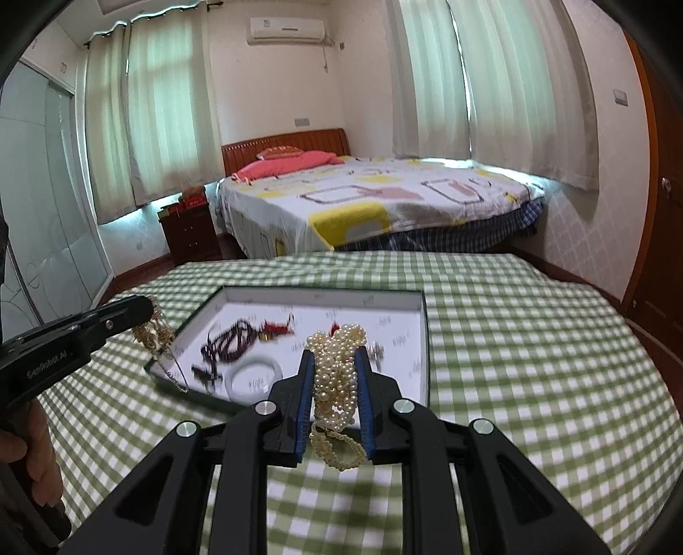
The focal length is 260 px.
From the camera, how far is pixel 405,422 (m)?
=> Somewhere near 0.07 meters.
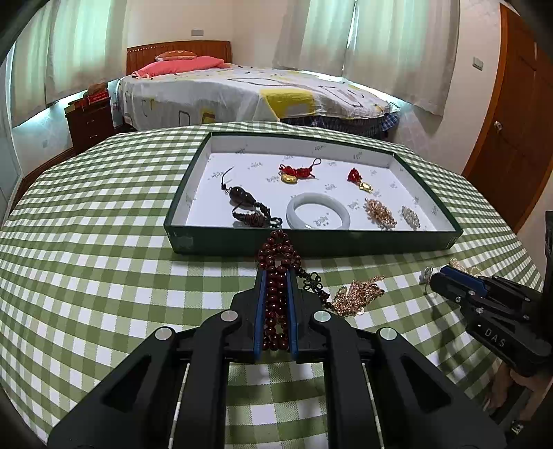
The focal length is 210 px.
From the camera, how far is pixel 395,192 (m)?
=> Somewhere near 0.30 meters.
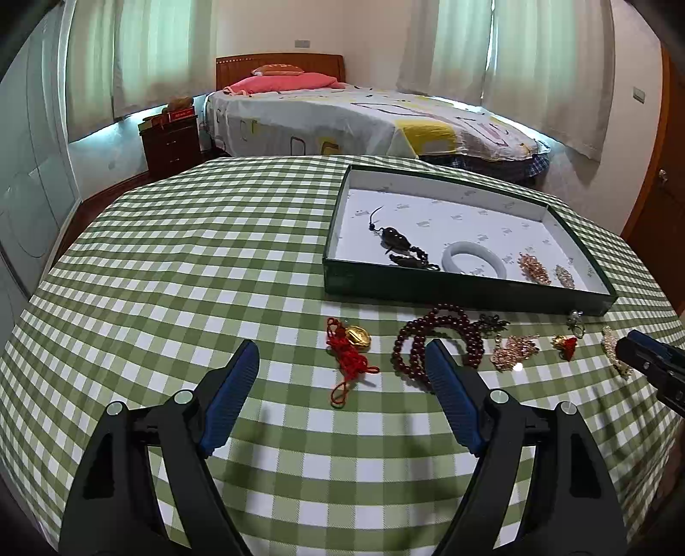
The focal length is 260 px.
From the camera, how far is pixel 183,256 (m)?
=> Somewhere near 0.23 meters.
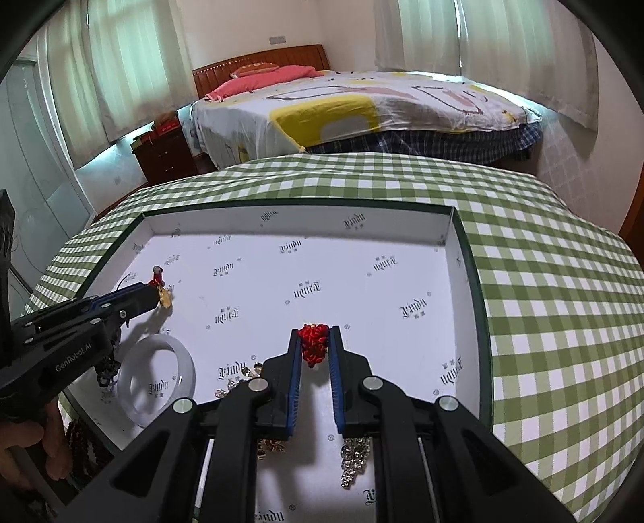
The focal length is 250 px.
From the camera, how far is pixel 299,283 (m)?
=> Somewhere near 0.17 meters.
